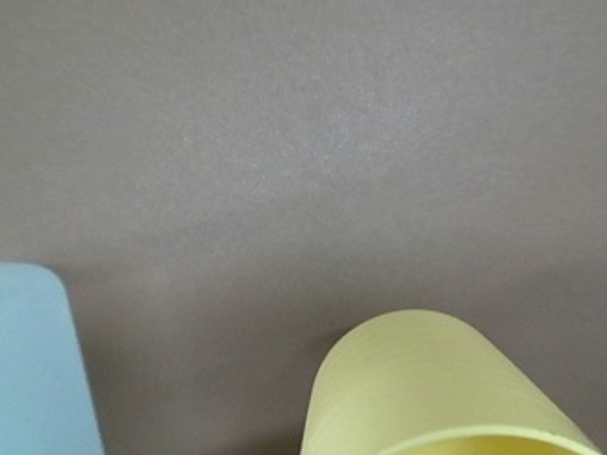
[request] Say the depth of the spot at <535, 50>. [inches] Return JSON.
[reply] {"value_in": 9.7}
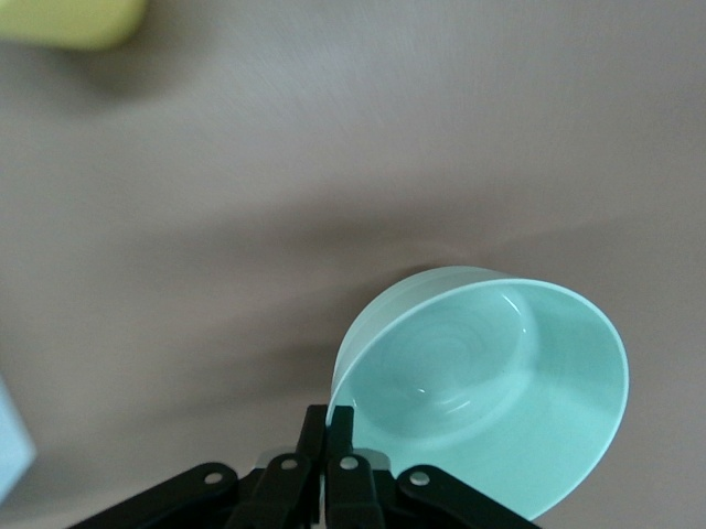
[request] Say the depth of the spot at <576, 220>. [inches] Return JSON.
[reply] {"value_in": 8.2}
